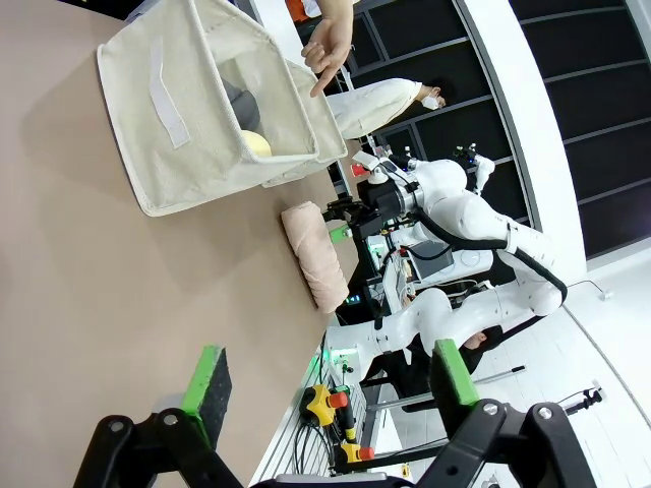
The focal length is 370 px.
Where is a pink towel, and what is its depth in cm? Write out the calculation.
Position in the image: (316, 255)
Opposite edges: (296, 206), (336, 308)
Apparent size = sqrt((336 - 296)**2 + (308 - 206)**2) = 110 px
Real size ~ 21.4 cm
Distance from the camera = focal length * real size / apparent size = 370 * 21.4 / 110 = 72.0 cm
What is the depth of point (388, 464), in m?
0.744
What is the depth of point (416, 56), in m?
3.884
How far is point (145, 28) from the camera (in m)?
0.310
